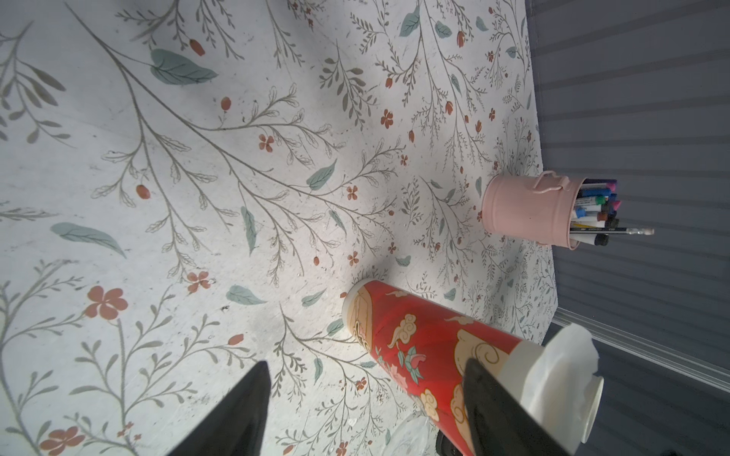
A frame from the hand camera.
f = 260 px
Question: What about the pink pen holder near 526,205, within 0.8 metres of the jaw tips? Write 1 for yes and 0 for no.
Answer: 1

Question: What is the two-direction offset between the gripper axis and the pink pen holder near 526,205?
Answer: 0.227 metres to the right / 0.046 metres down

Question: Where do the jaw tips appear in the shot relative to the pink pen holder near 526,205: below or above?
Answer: below

